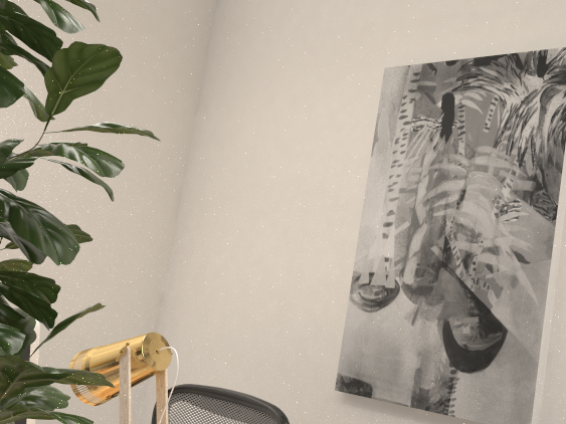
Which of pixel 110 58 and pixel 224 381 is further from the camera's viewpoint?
pixel 224 381

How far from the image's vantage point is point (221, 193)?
3840 mm

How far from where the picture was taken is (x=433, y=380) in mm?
2896

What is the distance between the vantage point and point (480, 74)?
3.03 m

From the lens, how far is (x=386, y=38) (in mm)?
3403

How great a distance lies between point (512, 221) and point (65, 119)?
1.80 metres

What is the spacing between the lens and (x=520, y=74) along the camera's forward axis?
2.93 metres

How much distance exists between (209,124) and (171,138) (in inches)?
7.2

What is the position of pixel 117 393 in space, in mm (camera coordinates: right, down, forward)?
(-356, 390, 1899)

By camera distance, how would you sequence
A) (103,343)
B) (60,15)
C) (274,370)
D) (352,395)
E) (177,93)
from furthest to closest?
(177,93) → (103,343) → (274,370) → (352,395) → (60,15)

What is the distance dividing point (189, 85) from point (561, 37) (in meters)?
1.73

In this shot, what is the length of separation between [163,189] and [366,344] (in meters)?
1.30

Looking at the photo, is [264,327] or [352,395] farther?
[264,327]

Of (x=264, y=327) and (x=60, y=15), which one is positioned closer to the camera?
(x=60, y=15)

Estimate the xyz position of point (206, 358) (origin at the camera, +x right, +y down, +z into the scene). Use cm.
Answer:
(-32, 60, 368)

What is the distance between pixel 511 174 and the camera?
2872 mm

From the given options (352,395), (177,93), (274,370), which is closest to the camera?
(352,395)

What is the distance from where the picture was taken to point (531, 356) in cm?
270

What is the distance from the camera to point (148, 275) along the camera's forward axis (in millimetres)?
3894

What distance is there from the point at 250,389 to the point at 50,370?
2.72 metres

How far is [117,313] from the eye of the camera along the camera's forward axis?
3776mm

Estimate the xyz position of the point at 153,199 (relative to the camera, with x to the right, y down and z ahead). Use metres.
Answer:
(-0.57, -0.06, 3.90)

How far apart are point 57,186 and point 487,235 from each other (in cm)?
170
